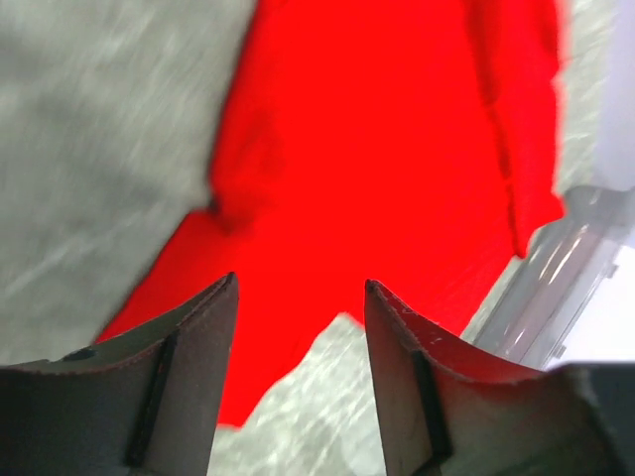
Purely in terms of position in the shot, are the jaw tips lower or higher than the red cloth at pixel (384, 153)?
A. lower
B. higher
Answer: A
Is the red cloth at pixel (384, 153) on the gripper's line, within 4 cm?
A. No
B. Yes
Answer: A
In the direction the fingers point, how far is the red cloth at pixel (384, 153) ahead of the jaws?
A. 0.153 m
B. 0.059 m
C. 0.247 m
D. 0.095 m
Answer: A
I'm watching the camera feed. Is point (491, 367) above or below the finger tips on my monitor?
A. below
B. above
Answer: A
